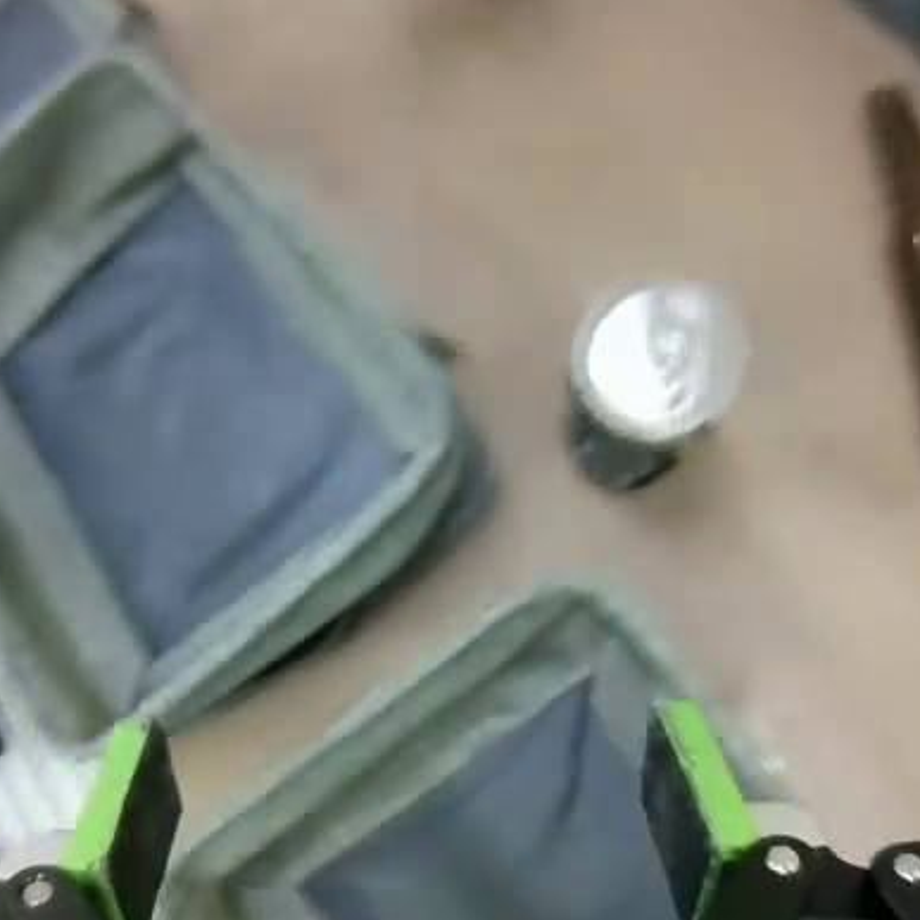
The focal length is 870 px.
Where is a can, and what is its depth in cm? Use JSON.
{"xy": [657, 362], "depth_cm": 27.3}
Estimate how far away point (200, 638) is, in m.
0.410
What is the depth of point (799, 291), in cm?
38.9
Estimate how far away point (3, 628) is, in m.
0.363
